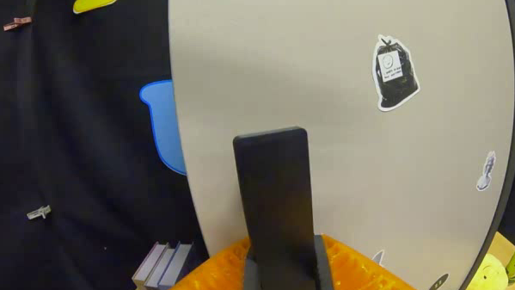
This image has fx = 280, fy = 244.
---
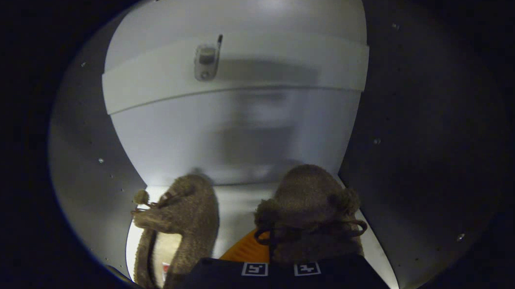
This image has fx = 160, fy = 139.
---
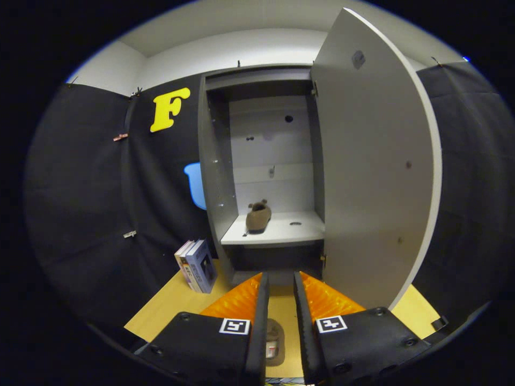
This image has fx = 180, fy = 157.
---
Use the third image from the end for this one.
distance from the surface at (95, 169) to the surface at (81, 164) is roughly 5.2 centimetres
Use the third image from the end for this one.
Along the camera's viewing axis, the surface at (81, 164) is 69.1 centimetres out.
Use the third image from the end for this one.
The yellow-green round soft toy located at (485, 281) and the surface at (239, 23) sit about 60.3 centimetres from each other.
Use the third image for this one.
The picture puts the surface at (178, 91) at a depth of 78.4 centimetres.
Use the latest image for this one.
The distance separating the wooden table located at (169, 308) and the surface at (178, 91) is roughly 123.7 centimetres.
